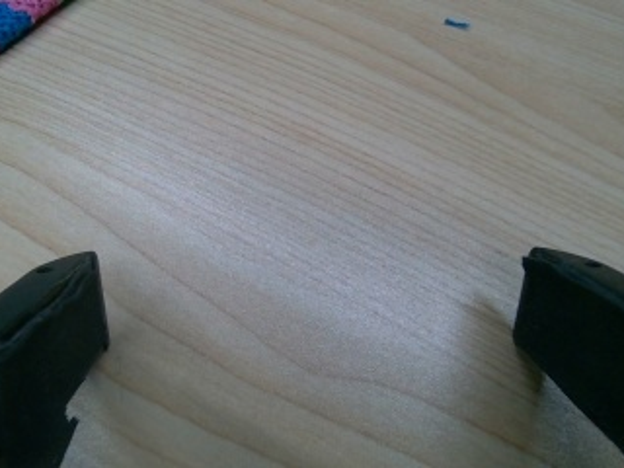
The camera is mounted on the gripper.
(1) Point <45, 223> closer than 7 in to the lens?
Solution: Yep
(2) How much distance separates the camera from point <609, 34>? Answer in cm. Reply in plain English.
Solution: Point <609, 34> sits 15.4 cm from the camera.
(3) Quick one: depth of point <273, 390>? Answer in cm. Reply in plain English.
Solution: Point <273, 390> is at a depth of 9.1 cm.
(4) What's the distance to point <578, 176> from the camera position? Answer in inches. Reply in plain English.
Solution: Point <578, 176> has a depth from the camera of 4.9 in.
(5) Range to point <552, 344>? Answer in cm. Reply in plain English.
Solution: In this image, the depth of point <552, 344> is roughly 8.1 cm.
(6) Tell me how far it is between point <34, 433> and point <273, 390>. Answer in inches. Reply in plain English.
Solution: The distance separating point <34, 433> and point <273, 390> is roughly 1.8 in.
